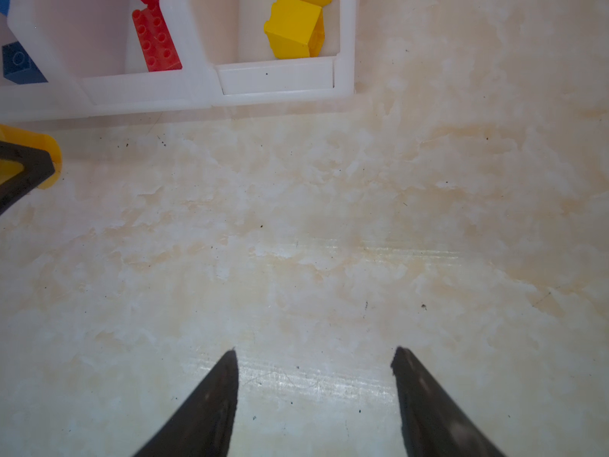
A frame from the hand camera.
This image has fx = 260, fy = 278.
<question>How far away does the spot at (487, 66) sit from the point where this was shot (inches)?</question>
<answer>8.1 inches.</answer>
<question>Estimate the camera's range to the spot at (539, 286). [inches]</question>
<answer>7.5 inches.</answer>
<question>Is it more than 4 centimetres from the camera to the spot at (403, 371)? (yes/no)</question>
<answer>Yes.</answer>
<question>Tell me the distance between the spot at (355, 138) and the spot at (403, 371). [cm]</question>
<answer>18.2 centimetres.</answer>
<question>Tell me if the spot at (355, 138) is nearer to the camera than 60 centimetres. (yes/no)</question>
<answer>Yes.</answer>
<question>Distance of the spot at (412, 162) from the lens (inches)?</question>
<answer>8.4 inches.</answer>
